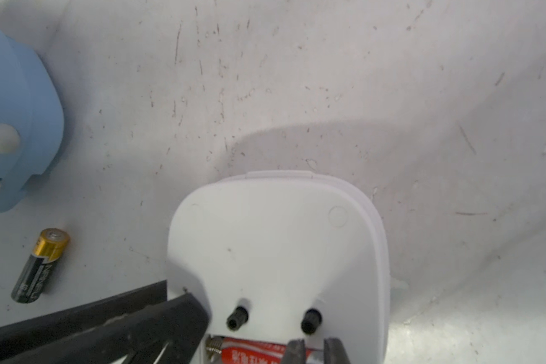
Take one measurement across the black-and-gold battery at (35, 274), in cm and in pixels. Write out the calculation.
True size ≈ 5.1 cm
Opposite edges: (21, 303), (58, 229)
Apparent size = sqrt((58 - 21)^2 + (303 - 229)^2) = 83 px
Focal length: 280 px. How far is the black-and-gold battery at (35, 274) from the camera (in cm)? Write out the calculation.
Depth = focal length * true size / apparent size = 280 * 5.1 / 83 = 17.2 cm
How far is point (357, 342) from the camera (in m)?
0.10
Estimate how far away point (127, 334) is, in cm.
9.2
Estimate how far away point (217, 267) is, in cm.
11.2
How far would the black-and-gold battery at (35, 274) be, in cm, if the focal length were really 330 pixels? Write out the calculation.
Depth = focal length * true size / apparent size = 330 * 5.1 / 83 = 20.3 cm
